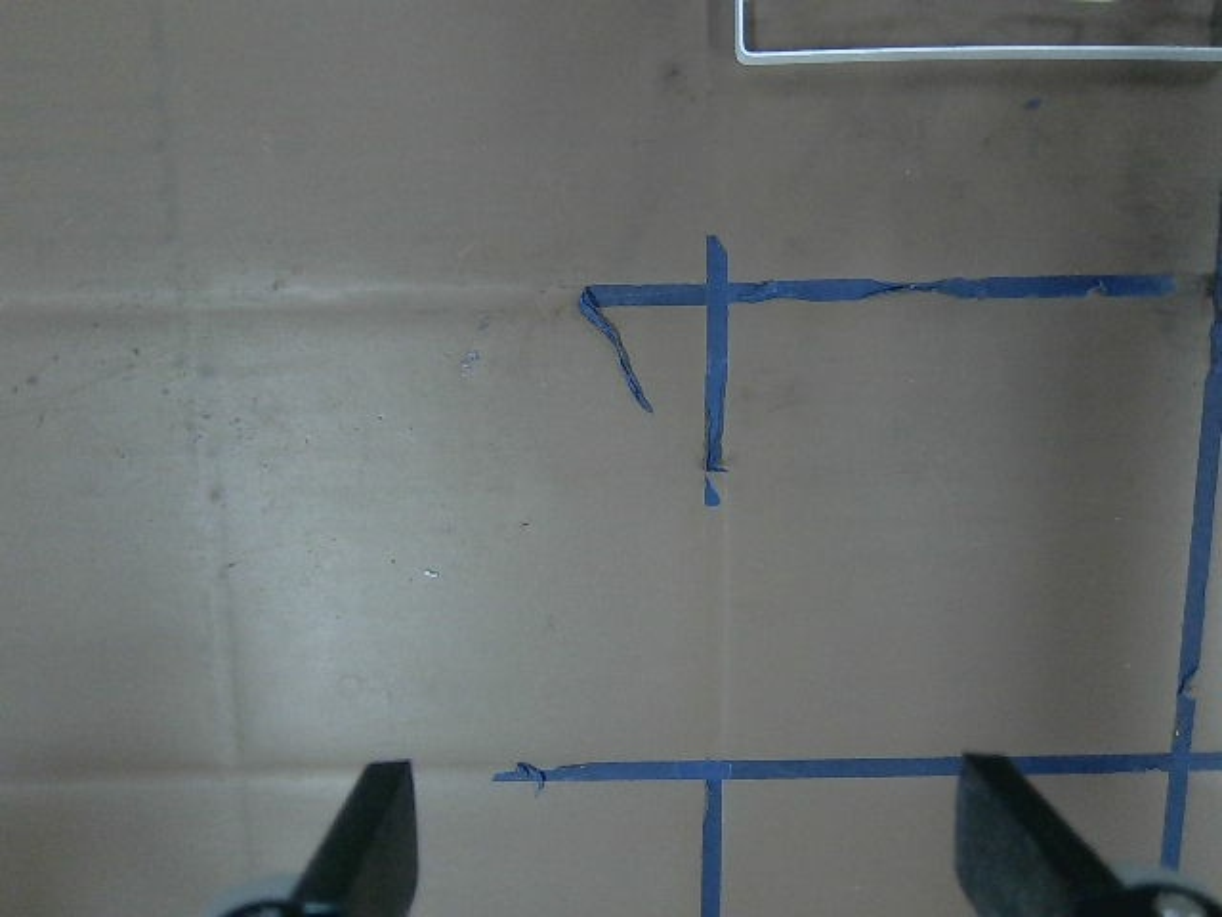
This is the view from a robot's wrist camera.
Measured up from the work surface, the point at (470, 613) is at 0.000 metres.
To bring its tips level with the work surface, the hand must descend 0.276 metres.
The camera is 0.424 metres above the work surface.
